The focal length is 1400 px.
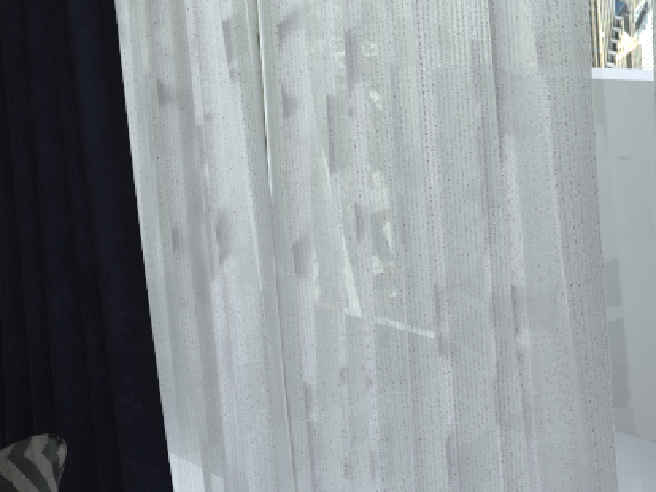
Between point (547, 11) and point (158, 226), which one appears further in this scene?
point (158, 226)

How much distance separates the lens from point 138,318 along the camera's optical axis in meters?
3.95

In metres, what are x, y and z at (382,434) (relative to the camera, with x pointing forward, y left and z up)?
(3.12, -0.12, -0.41)

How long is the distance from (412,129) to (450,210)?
0.21 m

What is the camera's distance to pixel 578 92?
7.99 ft

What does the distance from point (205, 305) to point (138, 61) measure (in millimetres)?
688

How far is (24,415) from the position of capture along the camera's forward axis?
4.68 m

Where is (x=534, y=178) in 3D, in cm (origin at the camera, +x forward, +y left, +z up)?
(258, -38, 12)

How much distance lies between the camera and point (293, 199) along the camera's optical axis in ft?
10.4

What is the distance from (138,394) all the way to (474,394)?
1.42 meters

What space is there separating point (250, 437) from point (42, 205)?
107 cm

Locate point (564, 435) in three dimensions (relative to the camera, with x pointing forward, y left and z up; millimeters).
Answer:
(2656, -447, -357)

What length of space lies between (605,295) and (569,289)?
12 cm

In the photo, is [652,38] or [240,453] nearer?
[652,38]

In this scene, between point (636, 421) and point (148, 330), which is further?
point (148, 330)

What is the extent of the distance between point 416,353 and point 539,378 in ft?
1.30

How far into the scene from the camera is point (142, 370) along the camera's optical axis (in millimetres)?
3989

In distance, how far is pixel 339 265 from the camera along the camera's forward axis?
3.15 meters

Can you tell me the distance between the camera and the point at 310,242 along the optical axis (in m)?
3.21

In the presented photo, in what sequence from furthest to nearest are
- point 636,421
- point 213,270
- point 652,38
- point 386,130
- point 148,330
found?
1. point 148,330
2. point 213,270
3. point 386,130
4. point 636,421
5. point 652,38

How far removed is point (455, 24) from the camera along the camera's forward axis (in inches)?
107

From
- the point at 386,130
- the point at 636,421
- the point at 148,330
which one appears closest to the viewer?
the point at 636,421

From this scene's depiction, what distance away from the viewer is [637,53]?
2445mm
